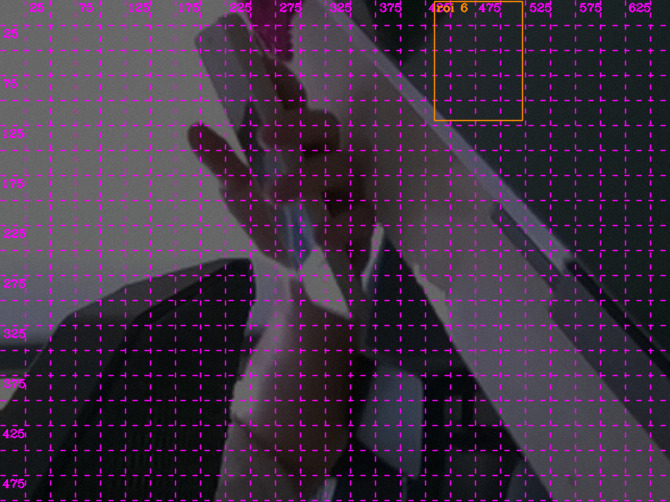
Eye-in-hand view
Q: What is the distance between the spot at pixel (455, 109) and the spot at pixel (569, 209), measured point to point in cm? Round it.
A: roughly 6 cm
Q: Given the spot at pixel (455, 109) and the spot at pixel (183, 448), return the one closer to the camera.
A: the spot at pixel (183, 448)
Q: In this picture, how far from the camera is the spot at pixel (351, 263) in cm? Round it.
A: roughly 52 cm
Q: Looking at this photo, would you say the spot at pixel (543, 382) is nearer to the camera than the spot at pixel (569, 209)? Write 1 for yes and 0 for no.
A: 0
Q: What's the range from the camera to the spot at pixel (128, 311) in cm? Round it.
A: roughly 9 cm
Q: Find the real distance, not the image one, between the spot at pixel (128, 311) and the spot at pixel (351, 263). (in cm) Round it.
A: roughly 44 cm
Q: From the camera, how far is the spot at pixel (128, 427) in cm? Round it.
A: roughly 8 cm
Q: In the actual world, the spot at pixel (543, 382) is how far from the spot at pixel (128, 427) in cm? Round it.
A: roughly 26 cm
